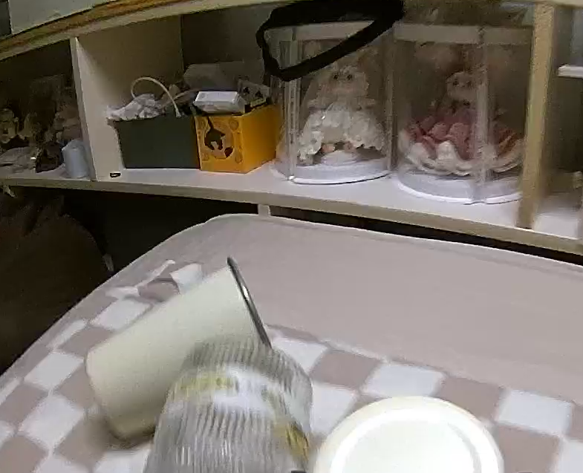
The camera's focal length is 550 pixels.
In this image, the depth of point [581, 464] is roughly 24 cm.
The estimated depth of point [196, 407] from the camera is 23 cm.
Point [480, 152] is at a depth of 62 cm.
From the viewpoint, point [99, 264] is farther than point [552, 125] by approximately 35 cm.
The range offset of point [72, 268] beyond point [514, 19] is 28 cm.
